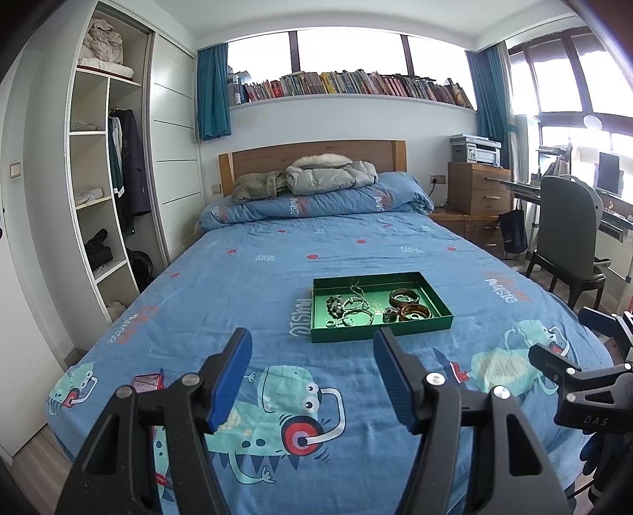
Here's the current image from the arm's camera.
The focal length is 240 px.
measured depth of the spot at pixel (158, 187):
129.7 centimetres
farther item, the spot at pixel (156, 202) vs the spot at pixel (234, 407):
the spot at pixel (156, 202)
the spot at pixel (332, 390) depth estimate:
36.1 centimetres
the spot at pixel (156, 202) / the spot at pixel (277, 269) distance:
110.7 centimetres
farther of the spot at pixel (305, 258) and the spot at pixel (463, 88):
the spot at pixel (463, 88)
distance from camera to the spot at pixel (277, 269):
80.5 centimetres
measured distance the spot at pixel (158, 187) to the spot at pixel (234, 407):
150.6 centimetres
